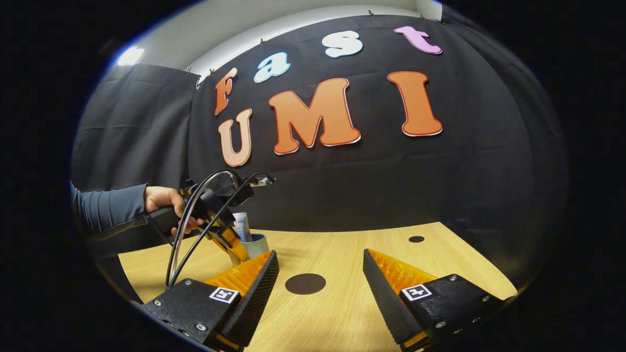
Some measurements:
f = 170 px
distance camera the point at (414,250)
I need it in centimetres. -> 36.1 cm
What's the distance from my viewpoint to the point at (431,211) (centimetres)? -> 49.7 cm
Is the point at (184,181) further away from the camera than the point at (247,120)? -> yes
